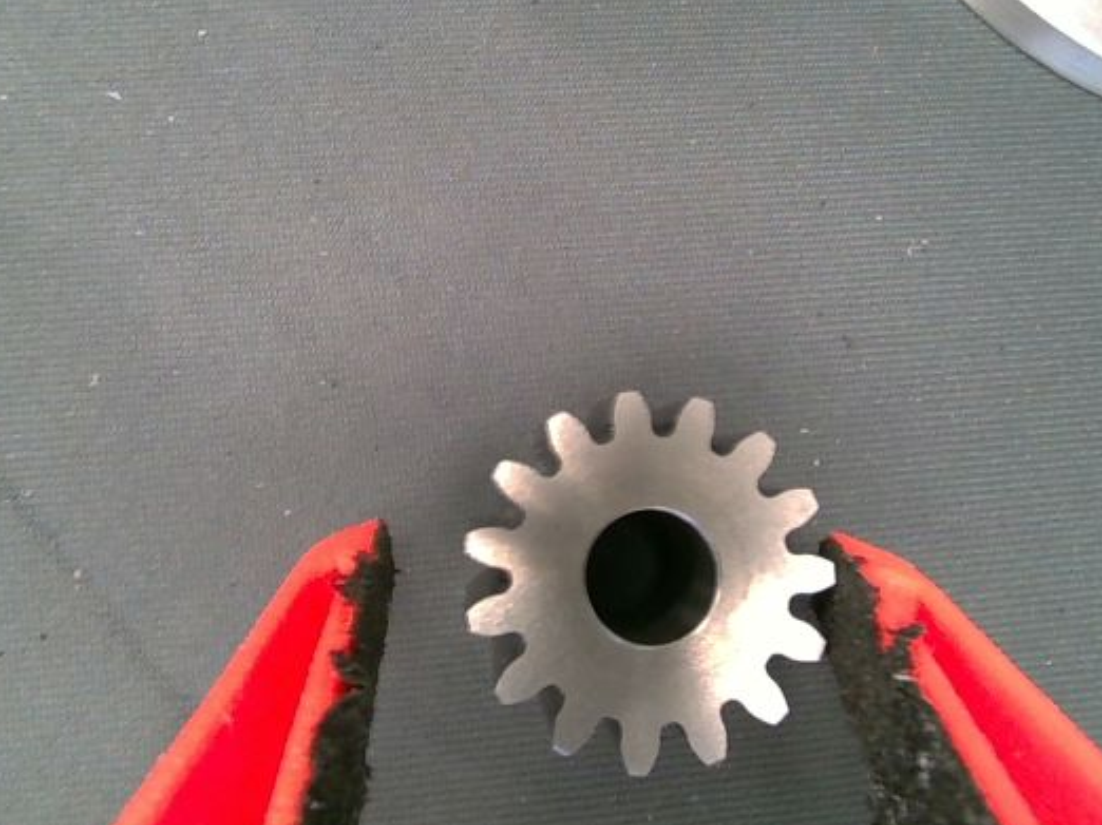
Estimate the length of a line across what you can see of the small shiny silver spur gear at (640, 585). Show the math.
Actual size ≈ 3.5 cm
Edges: (471, 629), (788, 547)
Apparent size = √((788 - 471)² + (629 - 547)²) = 327 px
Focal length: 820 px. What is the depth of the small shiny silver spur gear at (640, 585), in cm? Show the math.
Depth = focal length × actual size / apparent size = 820 × 3.5 / 327 = 8.8 cm
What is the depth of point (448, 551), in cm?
11.3
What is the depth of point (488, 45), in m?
0.124
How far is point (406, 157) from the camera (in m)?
0.121
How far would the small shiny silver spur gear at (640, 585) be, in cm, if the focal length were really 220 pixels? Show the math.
Depth = focal length × actual size / apparent size = 220 × 3.5 / 327 = 2.4 cm
